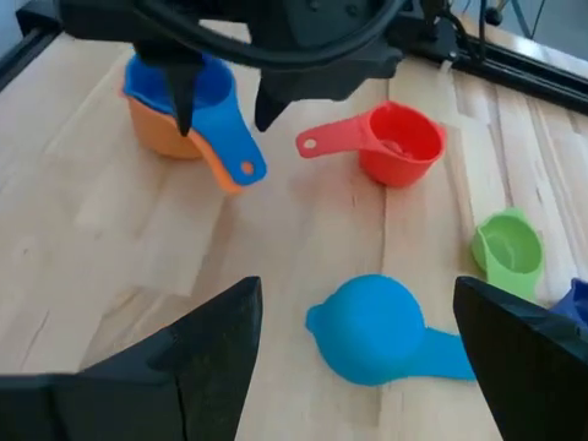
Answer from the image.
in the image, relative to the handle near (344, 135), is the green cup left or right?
right
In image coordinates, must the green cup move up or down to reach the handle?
up
